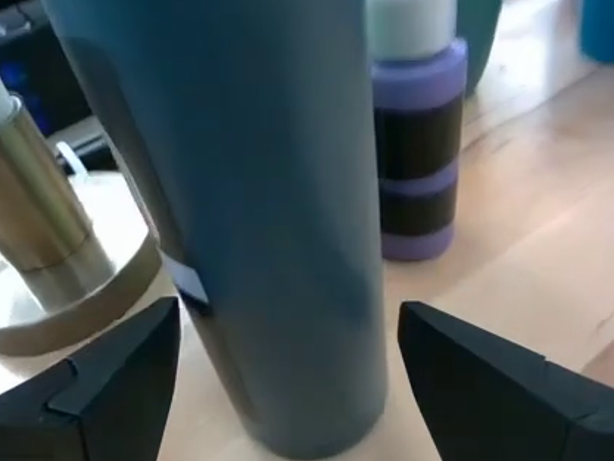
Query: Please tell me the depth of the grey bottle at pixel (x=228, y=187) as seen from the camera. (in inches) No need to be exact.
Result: About 3 inches.
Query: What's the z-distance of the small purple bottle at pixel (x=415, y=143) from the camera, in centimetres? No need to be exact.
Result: About 15 centimetres.
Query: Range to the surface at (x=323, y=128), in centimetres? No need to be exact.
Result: About 8 centimetres.
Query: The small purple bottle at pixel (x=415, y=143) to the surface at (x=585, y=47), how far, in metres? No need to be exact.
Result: About 0.19 metres.
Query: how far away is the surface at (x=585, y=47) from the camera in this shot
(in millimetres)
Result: About 278 millimetres.
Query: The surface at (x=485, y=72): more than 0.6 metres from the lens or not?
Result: Nope.
